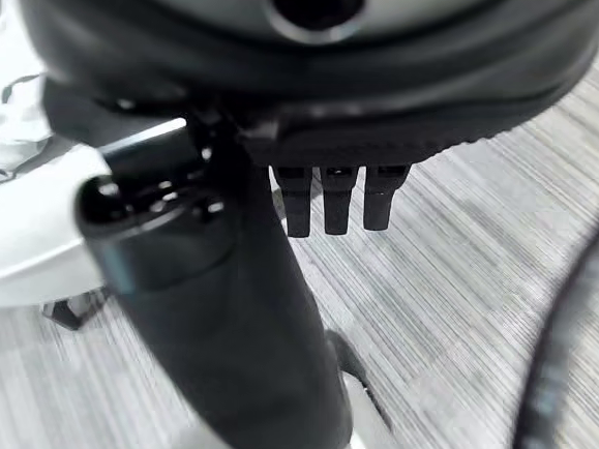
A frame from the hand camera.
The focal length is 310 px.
(1) The spot at (540, 154) is how far from the camera?
[A] 219 cm
[B] 33 cm
[C] 116 cm
[D] 62 cm
Solution: D
(2) Figure out whether the spot at (302, 144) or the spot at (336, 414) is nearer the camera.
[A] the spot at (336, 414)
[B] the spot at (302, 144)
Solution: B
(3) The spot at (174, 282) and the spot at (297, 179): which of them is farther from the lens?
[A] the spot at (297, 179)
[B] the spot at (174, 282)
Solution: A
(4) The spot at (146, 197) further away than the spot at (2, 331)?
[A] No
[B] Yes
Solution: A
(5) Quick check: how far is the spot at (146, 197) from the spot at (2, 331)?
[A] 712 cm
[B] 363 cm
[C] 185 cm
[D] 94 cm
Solution: D
